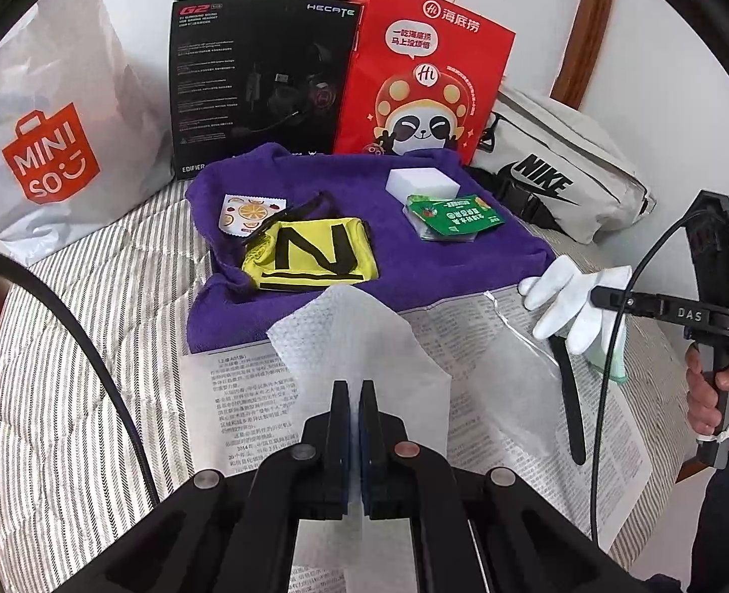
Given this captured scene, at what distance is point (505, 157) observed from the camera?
0.422 metres

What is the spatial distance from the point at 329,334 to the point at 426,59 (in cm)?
38.1

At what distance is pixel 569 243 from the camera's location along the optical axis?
1.418 feet

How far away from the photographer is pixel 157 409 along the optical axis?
0.509ft

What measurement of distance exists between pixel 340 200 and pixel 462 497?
31.7 cm

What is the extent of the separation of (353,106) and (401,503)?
39.8cm

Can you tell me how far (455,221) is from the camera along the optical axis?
306 mm

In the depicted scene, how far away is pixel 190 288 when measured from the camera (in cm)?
22.2

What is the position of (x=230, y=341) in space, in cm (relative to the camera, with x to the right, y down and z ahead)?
(-8.7, 2.9, 18.6)

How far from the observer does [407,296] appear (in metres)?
0.232

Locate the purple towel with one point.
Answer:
[406,264]

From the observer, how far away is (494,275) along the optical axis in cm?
26.8

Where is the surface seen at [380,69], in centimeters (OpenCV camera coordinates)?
(2.3, -28.0, 30.4)

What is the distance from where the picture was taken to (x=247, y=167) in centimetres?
29.3

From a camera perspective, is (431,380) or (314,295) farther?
(314,295)

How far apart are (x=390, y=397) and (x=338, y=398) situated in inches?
1.02

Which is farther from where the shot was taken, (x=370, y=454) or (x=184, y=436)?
(x=184, y=436)

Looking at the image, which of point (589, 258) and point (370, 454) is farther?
point (589, 258)
